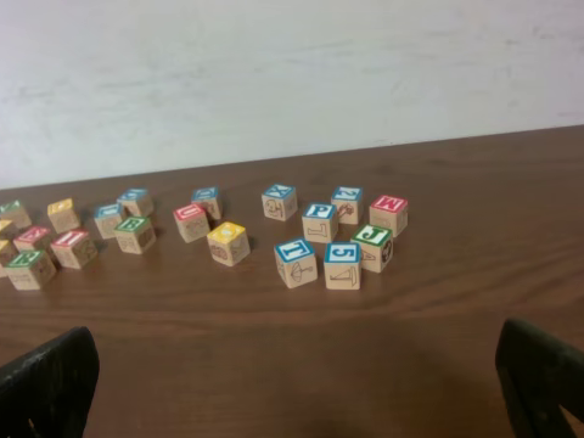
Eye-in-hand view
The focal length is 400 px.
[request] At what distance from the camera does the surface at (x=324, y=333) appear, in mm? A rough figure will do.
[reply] It's 312 mm away.
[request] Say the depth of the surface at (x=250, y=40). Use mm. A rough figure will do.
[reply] Maybe 538 mm.
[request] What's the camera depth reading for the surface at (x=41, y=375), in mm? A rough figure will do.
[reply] Somewhere near 74 mm.
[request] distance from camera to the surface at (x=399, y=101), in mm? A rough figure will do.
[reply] Estimated at 580 mm.
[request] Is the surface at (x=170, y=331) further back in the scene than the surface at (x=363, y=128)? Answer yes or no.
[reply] no
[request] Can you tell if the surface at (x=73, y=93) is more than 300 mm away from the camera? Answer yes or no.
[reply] yes
